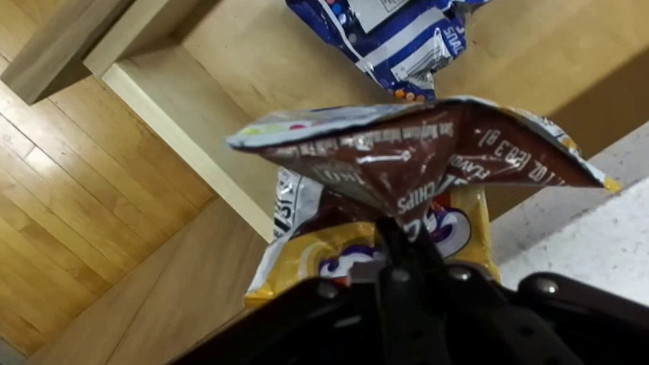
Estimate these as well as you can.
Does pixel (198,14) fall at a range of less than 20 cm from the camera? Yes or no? no
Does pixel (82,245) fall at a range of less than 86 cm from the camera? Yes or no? no
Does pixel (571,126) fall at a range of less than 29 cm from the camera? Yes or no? no
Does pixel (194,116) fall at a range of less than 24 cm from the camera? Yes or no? no
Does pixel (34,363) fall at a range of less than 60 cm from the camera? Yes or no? no
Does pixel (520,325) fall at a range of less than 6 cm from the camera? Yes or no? no
